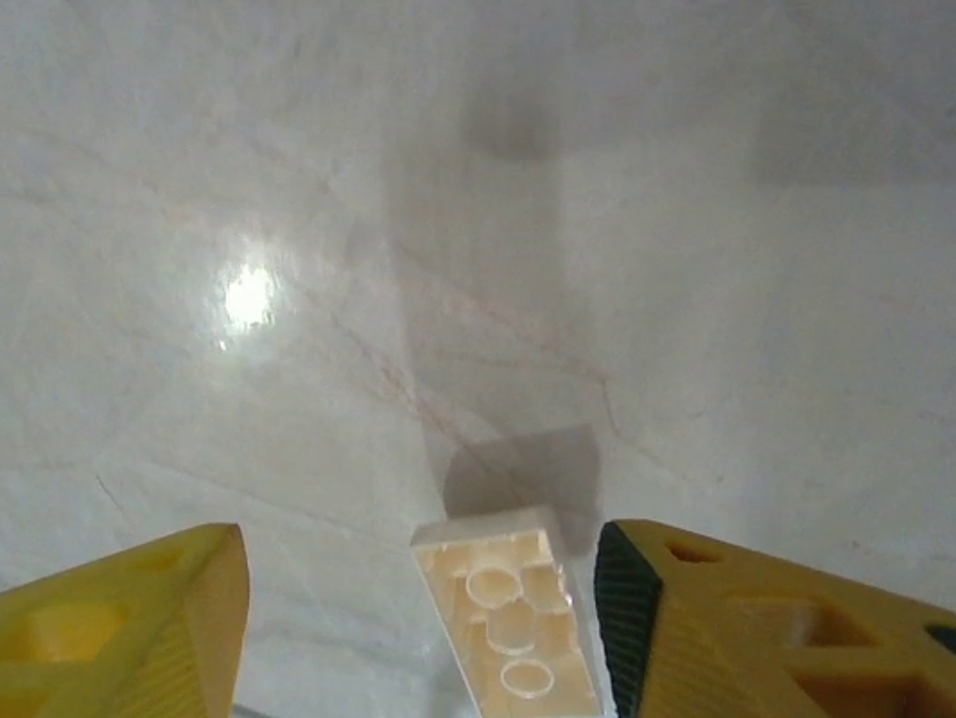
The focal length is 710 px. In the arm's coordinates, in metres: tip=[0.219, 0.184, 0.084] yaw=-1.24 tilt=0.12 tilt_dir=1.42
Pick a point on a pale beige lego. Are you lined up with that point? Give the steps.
Pale beige lego: at (494, 571)
Going straight down, the gripper lands at: (455, 322)
Error right in the picture ≈ 0.011 m
Error up in the picture ≈ -0.055 m
Picture right, in the arm's axes = (cos(yaw), sin(yaw)) = (cos(-1.24), sin(-1.24)) = (0.325, -0.946)
Picture up, in the arm's axes = (-sin(yaw), cos(yaw)) = (0.946, 0.325)
Move = error right × picture right + error up × picture up = 0.011 × (0.325, -0.946) + (-0.055) × (0.946, 0.325) = (-0.048, -0.028) m
Target = tip + move = (0.219, 0.184) + (-0.048, -0.028) = (0.171, 0.156) m
Length of the move = √((-0.048)² + (-0.028)²) = 0.056 m
Lined up (within 0.02 m)? 0.056 ≥ 0.02, so no
